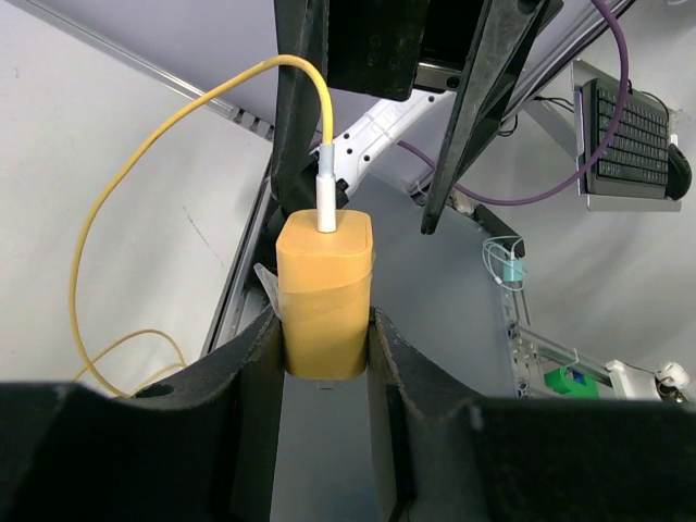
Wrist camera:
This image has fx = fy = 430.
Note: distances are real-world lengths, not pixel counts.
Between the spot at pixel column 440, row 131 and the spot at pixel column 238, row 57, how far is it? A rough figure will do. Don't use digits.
Thirty-eight centimetres
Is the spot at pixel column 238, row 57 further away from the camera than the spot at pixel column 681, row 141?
No
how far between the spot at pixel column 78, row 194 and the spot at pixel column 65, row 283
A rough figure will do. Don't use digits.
Twelve centimetres
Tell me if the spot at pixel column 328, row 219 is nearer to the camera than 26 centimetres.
Yes
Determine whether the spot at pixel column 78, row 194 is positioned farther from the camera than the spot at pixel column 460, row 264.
No
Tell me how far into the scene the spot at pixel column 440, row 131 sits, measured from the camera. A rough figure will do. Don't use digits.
Seventy-eight centimetres
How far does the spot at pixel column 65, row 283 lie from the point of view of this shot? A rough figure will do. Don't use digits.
Forty-four centimetres
